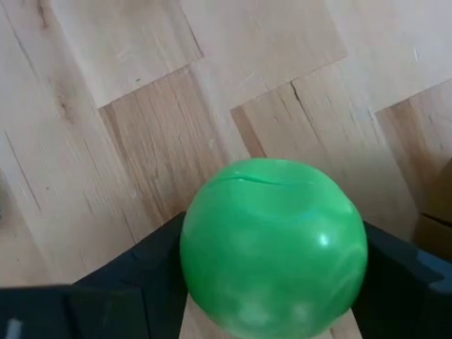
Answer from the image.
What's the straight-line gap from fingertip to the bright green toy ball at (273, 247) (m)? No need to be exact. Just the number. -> 0.04
